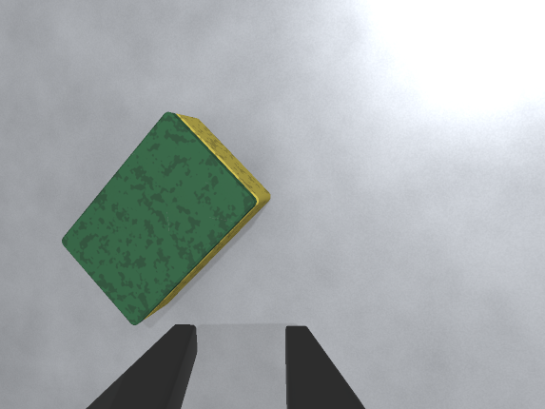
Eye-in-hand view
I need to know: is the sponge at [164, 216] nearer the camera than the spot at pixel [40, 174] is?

yep

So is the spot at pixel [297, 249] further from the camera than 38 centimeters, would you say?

nope

